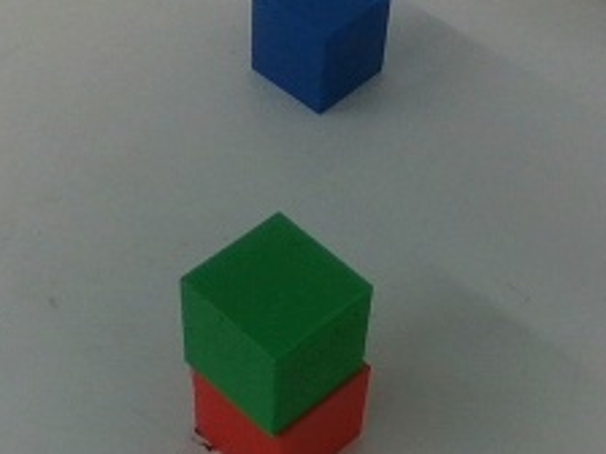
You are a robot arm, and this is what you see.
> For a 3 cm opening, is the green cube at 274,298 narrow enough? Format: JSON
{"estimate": false}
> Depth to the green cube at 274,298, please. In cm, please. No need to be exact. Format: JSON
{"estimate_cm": 43}
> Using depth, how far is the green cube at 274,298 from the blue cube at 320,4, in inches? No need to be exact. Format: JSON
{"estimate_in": 9}
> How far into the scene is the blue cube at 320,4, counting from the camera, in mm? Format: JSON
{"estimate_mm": 588}
